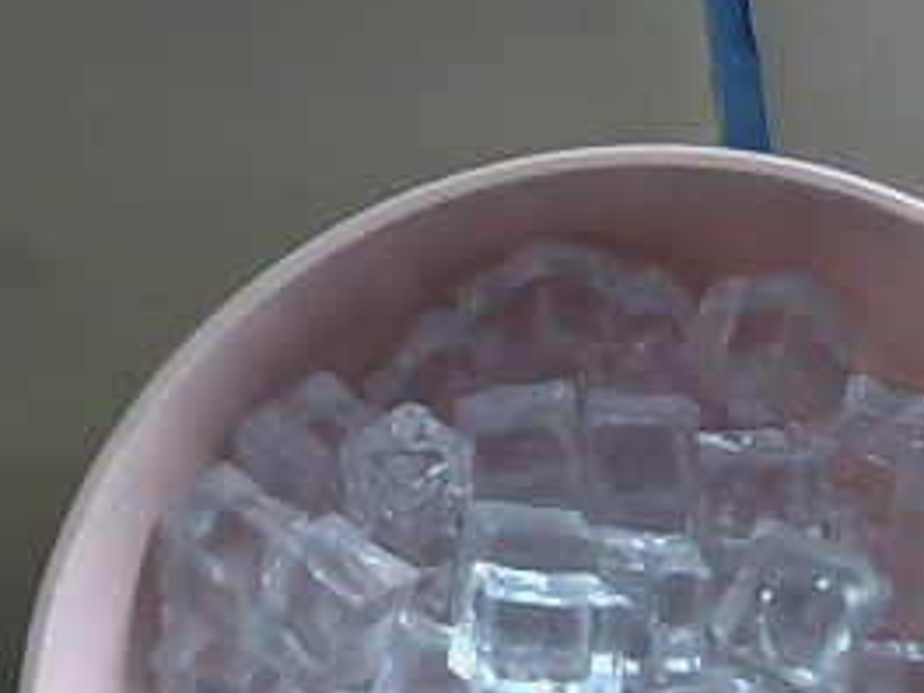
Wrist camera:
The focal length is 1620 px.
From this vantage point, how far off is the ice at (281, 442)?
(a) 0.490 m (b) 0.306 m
b
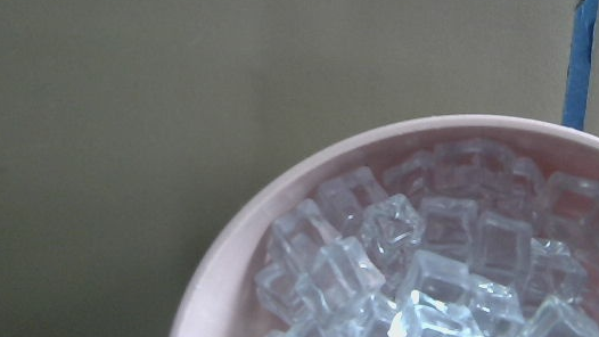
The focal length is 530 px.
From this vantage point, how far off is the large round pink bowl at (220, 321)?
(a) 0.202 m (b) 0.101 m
a
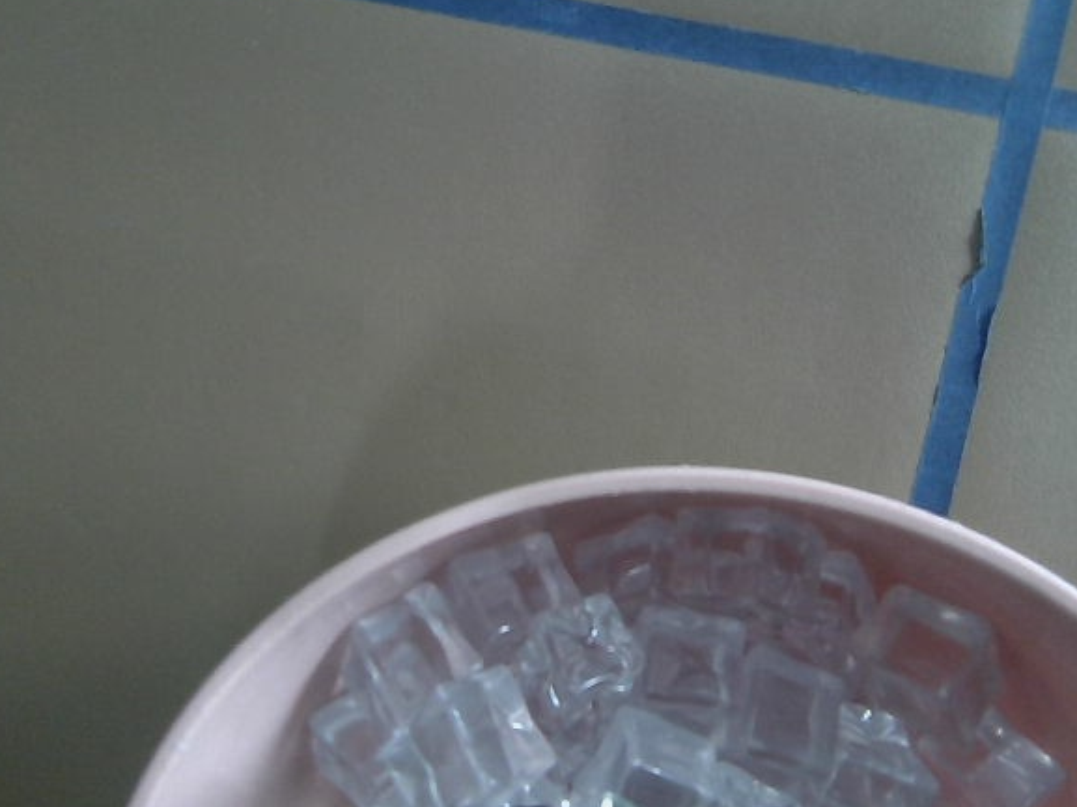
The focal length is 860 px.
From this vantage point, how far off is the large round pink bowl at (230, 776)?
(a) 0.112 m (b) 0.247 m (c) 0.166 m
c
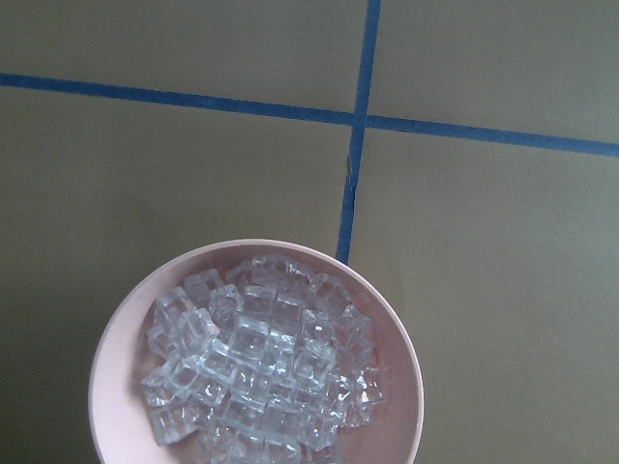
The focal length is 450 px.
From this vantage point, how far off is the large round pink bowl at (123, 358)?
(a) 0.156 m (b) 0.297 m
b
